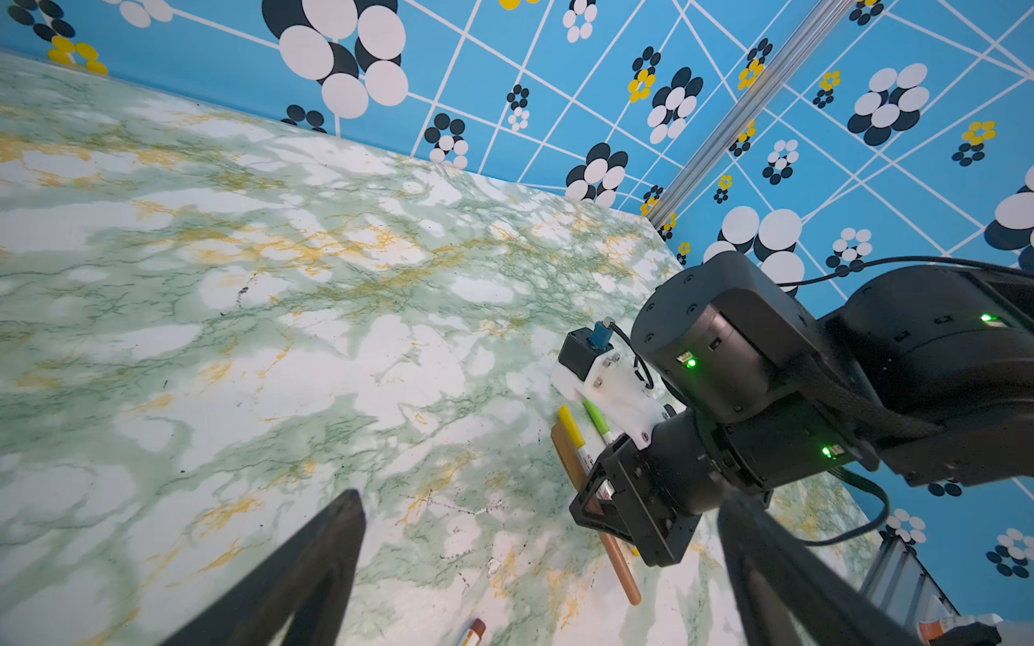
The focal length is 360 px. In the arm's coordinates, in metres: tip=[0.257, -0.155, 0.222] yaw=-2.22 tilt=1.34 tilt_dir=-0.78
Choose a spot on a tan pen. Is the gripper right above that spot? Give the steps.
Tan pen: pixel (561, 442)
Where the gripper would land: (364, 637)
Offset right in the image ≈ 0.138 m
Offset up in the image ≈ 0.142 m
Image right, in the arm's axes = (cos(yaw), sin(yaw)) = (cos(-2.22), sin(-2.22)) = (-0.605, -0.797)
Image up, in the arm's axes = (-sin(yaw), cos(yaw)) = (0.797, -0.605)
Move = offset right * image right + offset up * image up = 0.138 * (-0.605, -0.797) + 0.142 * (0.797, -0.605) = (0.030, -0.196) m
Goal = tip + move = (0.257, -0.155) + (0.030, -0.196) = (0.287, -0.351) m
Length of the move = sqrt(0.030^2 + (-0.196)^2) = 0.198 m
Lined up (within 0.02 m)? 0.198 >= 0.02, so no
